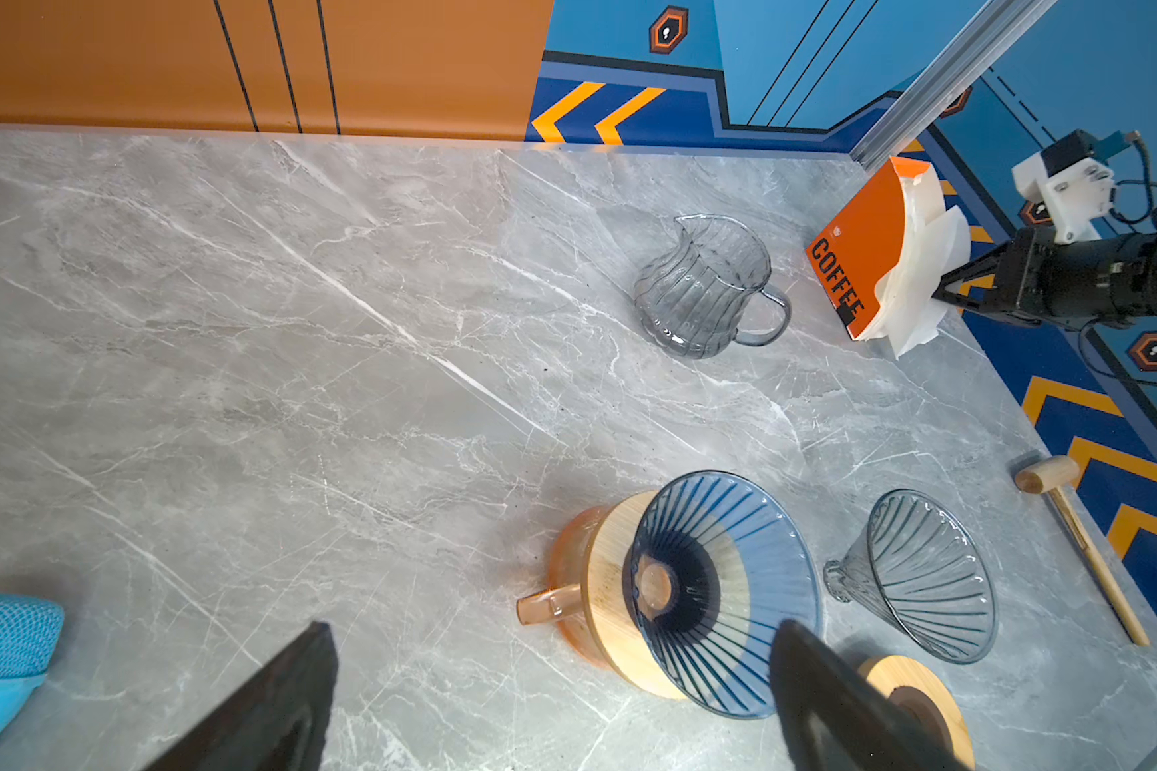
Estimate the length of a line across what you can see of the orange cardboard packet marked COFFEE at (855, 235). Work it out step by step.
Actual span ≈ 9.0 cm
Opposite edges: (828, 224), (901, 255)
Span in the image = √((901 - 828)² + (255 - 224)²) = 79 px
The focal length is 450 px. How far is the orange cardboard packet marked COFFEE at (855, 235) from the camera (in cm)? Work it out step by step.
Distance from the camera = focal length × actual span / span in the image = 450 × 9.0 / 79 = 51.3 cm
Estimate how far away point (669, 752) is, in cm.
30.4
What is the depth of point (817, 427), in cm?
45.8
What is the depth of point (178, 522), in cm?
28.0
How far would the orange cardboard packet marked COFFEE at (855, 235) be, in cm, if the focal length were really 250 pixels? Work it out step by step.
Distance from the camera = focal length × actual span / span in the image = 250 × 9.0 / 79 = 28.5 cm
